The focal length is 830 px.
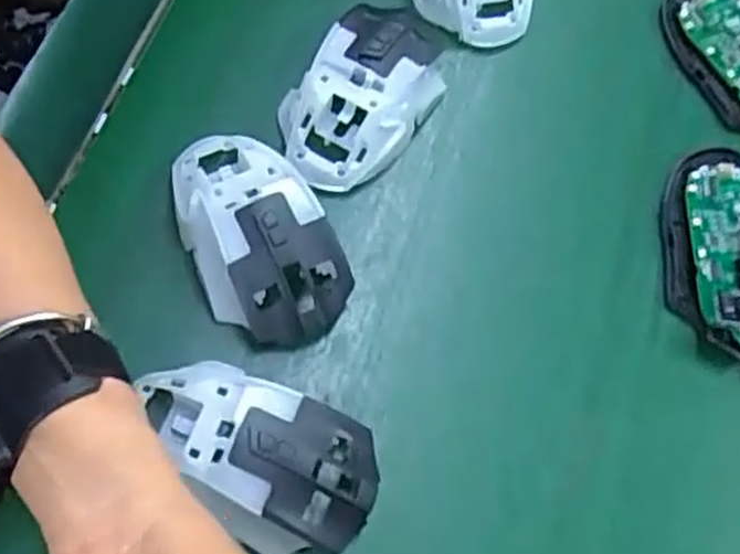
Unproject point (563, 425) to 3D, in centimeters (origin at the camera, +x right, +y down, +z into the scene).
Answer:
(8.8, 6.8, 40.4)

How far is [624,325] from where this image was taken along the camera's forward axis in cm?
42.8

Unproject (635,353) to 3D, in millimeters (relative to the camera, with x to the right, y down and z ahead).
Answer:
(126, 36, 424)

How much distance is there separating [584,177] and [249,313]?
196 millimetres

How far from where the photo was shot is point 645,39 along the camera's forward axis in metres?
0.49

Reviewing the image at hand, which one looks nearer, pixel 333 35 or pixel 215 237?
pixel 215 237

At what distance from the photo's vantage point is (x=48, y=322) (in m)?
0.30

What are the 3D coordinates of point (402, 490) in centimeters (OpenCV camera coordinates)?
(1.4, 9.7, 39.2)

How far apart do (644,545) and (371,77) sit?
0.25m

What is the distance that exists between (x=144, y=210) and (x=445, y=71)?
17.7 cm

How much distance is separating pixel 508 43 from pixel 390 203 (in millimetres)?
123

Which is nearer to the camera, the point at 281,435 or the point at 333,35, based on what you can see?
the point at 281,435

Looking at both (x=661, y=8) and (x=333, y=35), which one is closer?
(x=333, y=35)

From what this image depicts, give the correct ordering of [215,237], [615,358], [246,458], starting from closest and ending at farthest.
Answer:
[246,458]
[215,237]
[615,358]

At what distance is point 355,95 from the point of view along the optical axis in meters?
0.42

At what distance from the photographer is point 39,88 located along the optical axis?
411 millimetres

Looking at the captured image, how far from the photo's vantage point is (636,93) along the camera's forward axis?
1.567ft

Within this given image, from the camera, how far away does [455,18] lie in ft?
1.54

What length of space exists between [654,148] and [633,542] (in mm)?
204

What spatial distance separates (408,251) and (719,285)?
0.15m

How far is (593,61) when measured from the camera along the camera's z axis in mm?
479

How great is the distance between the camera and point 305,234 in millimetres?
390

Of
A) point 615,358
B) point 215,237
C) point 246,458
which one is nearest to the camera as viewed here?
point 246,458
